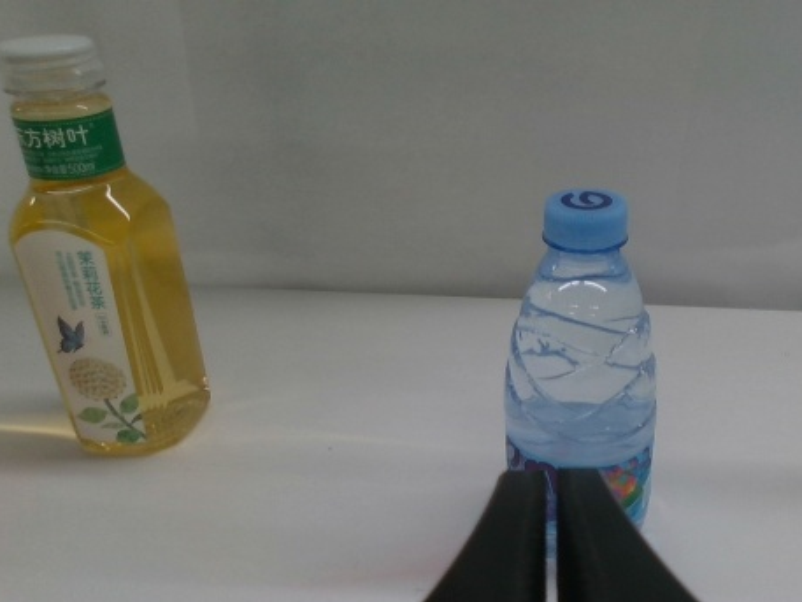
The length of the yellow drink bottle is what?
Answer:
Roughly 20.7 cm.
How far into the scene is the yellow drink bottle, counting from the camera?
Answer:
Roughly 36.7 cm.
